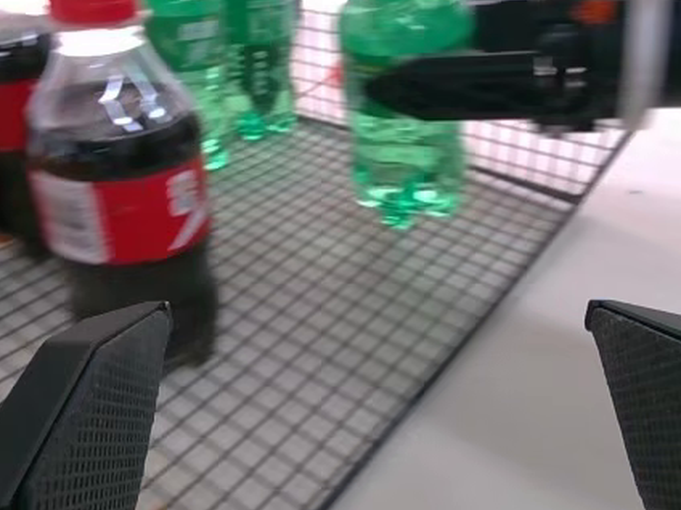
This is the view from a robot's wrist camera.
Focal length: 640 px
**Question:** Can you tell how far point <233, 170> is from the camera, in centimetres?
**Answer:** Approximately 41.9 centimetres

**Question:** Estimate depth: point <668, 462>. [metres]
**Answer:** Approximately 0.082 metres

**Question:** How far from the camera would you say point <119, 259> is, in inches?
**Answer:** Approximately 8.7 inches

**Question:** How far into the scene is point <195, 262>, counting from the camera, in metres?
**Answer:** Approximately 0.240 metres

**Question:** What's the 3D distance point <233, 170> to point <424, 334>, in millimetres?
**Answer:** Approximately 190 millimetres

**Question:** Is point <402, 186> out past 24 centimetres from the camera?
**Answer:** Yes

